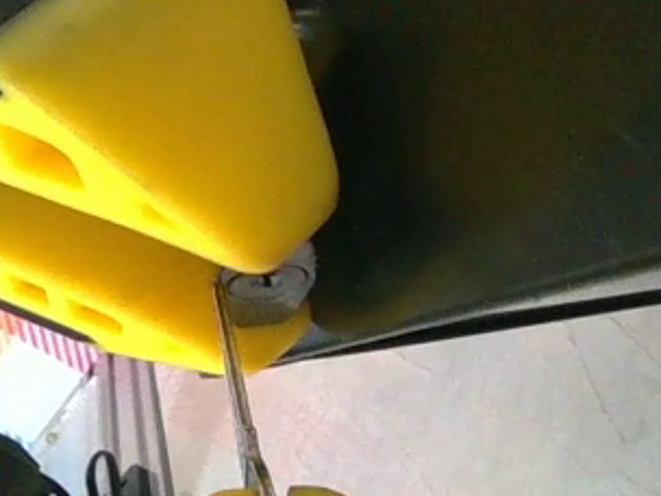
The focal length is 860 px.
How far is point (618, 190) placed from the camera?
0.071 metres

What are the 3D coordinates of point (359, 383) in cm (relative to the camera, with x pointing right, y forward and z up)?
(1.4, 43.4, -6.8)

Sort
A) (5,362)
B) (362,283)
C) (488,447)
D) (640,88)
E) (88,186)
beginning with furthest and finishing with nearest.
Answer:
(5,362) → (488,447) → (362,283) → (88,186) → (640,88)

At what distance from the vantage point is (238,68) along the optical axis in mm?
90

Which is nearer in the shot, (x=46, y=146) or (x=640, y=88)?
(x=640, y=88)

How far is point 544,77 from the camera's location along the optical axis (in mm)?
77

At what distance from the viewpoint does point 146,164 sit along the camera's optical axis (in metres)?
0.086

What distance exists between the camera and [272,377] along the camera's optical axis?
505 mm

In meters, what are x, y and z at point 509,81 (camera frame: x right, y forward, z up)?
(0.017, 0.082, 0.016)

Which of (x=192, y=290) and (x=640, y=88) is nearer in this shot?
(x=640, y=88)

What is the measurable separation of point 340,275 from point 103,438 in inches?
23.11

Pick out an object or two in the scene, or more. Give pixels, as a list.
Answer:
- key (242, 418)

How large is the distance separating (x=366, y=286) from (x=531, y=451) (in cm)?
23.3

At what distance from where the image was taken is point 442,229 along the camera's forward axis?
95 millimetres

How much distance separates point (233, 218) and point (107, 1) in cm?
2.7

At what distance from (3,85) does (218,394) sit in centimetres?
48.3

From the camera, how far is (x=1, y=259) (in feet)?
0.391

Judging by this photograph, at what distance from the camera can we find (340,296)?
120 mm
